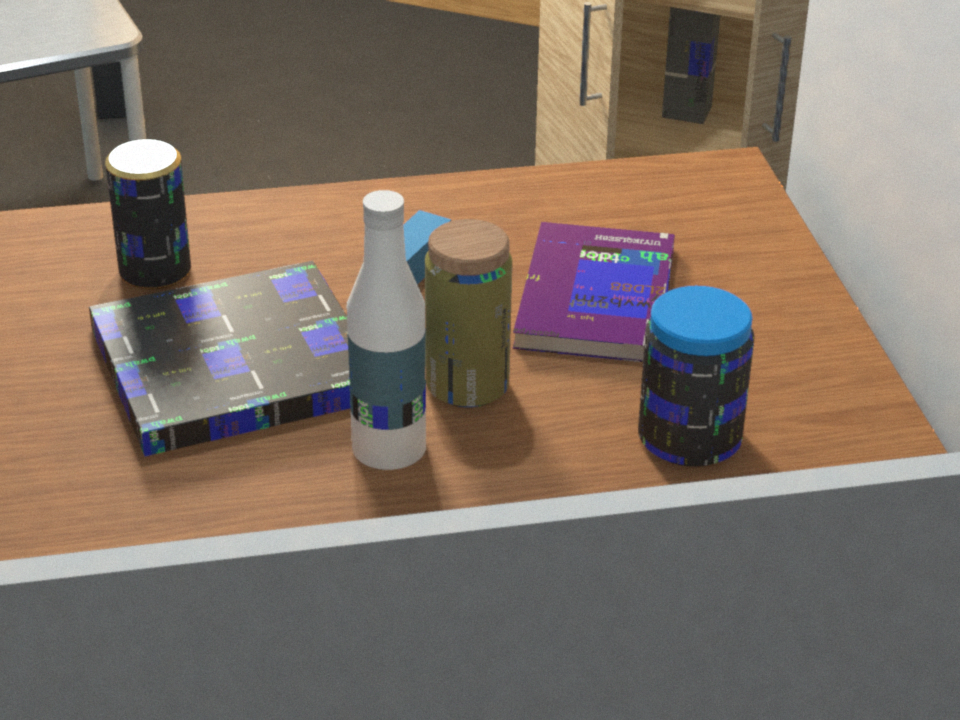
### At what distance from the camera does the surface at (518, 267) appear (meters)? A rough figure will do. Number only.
1.7

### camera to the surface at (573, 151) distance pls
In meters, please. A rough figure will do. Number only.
3.0

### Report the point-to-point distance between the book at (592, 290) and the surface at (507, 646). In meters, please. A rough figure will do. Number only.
0.6

